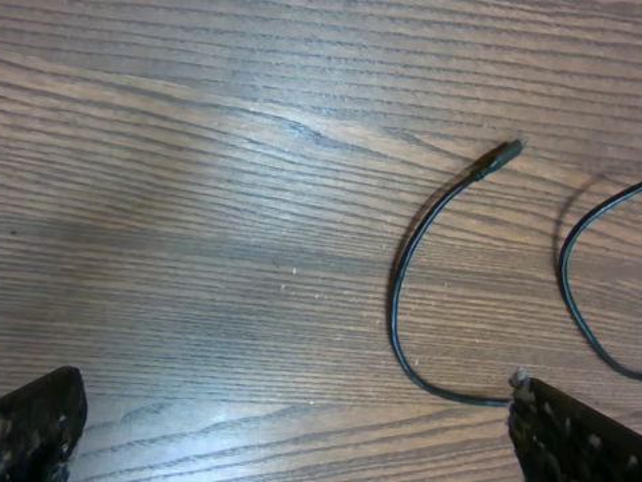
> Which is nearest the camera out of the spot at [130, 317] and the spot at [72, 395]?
spot at [72, 395]
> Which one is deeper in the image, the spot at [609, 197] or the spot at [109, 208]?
spot at [609, 197]
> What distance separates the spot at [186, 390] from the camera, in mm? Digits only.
237
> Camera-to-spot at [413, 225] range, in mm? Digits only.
258
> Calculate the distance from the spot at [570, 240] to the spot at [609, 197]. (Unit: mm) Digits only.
41
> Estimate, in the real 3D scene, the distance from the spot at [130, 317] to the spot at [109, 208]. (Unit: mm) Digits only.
58
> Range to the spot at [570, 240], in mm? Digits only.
286
